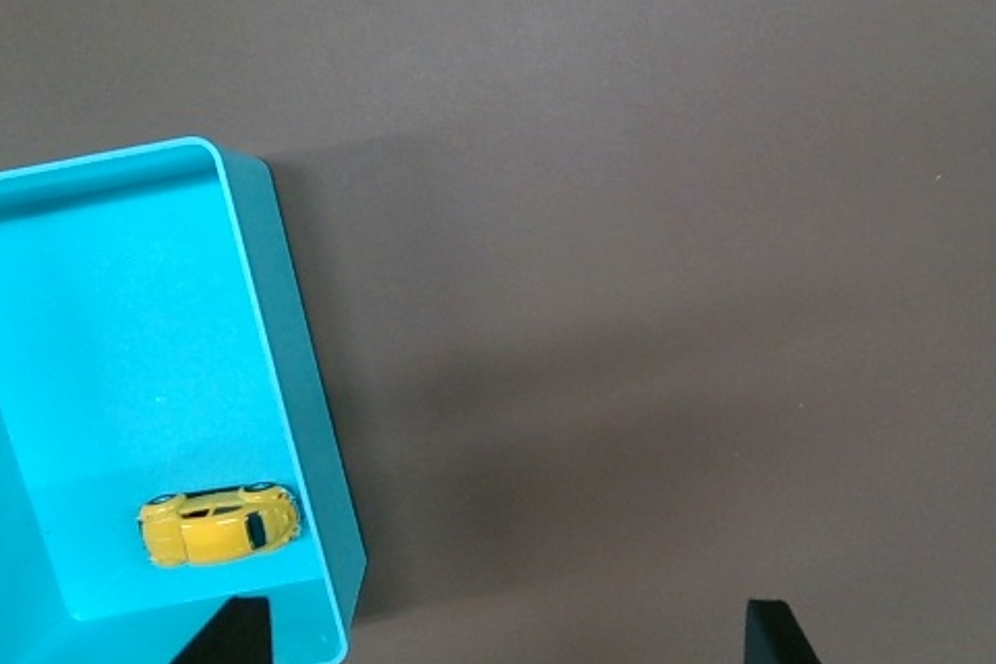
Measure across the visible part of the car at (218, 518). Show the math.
Actual size: about 4.8 cm
Edge pixels: (215, 491), (224, 563)
Size in the image = sqrt((224 - 215)^2 + (563 - 491)^2) = 73 px
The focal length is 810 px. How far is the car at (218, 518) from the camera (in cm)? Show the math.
Depth = focal length * actual size / size in the image = 810 * 4.8 / 73 = 53.3 cm
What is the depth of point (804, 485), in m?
0.575
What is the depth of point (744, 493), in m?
0.575
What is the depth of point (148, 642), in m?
0.516
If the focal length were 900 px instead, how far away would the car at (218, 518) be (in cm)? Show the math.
Depth = focal length * actual size / size in the image = 900 * 4.8 / 73 = 59.2 cm
